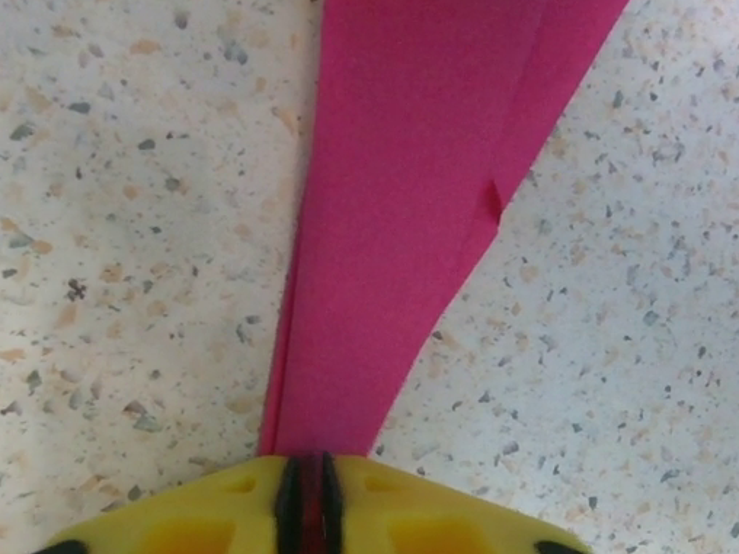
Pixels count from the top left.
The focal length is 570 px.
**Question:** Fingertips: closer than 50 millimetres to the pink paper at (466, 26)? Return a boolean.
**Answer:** False

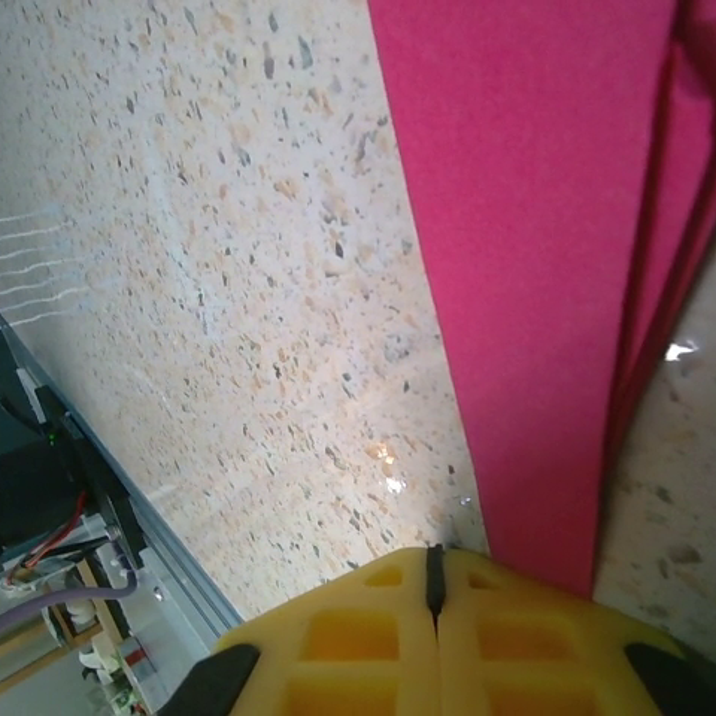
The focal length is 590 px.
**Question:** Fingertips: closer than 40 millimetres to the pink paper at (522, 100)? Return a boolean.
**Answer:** False

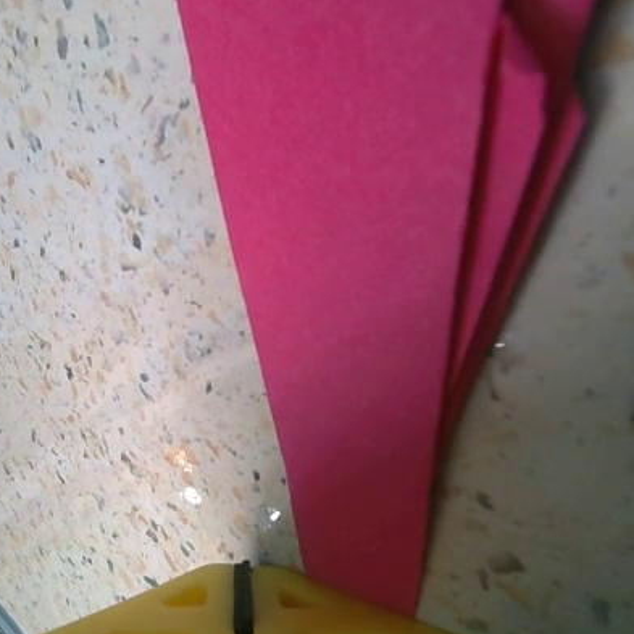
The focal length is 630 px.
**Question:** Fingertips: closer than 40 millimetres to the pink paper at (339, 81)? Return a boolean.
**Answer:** False

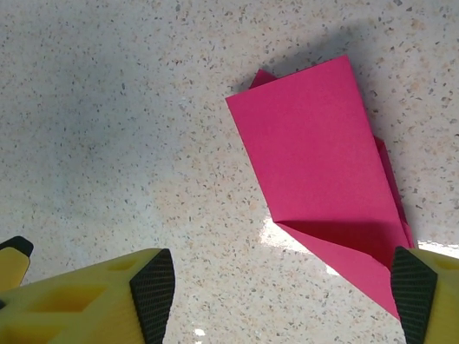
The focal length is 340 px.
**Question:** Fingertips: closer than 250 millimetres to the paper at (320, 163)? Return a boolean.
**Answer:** True

